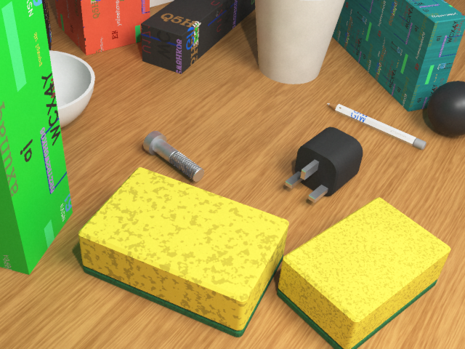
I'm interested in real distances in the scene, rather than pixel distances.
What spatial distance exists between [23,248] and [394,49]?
1.234ft

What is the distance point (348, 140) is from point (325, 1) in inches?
5.47

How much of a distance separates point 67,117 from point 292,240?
204 millimetres

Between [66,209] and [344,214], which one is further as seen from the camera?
[344,214]

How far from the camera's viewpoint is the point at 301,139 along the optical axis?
1.738 ft

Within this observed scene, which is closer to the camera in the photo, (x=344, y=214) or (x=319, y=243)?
(x=319, y=243)

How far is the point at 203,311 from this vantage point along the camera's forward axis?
0.371 meters

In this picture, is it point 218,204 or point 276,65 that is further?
point 276,65

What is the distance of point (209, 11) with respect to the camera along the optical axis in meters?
0.610

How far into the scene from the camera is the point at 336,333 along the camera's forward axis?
0.362 m

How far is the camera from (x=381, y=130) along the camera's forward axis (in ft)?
1.773

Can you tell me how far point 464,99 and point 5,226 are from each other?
37.4 centimetres

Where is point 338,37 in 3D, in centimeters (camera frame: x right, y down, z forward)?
(11.4, -14.8, 66.2)

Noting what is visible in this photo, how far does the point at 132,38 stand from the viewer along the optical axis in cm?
63.0

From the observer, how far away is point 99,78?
22.87 inches

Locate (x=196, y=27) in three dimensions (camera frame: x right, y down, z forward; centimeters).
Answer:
(-3.5, -14.1, 59.0)

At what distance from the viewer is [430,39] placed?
1.716 feet

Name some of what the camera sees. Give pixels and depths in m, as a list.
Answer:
- pencil (378, 126): 0.541 m
- bolt (171, 155): 0.481 m
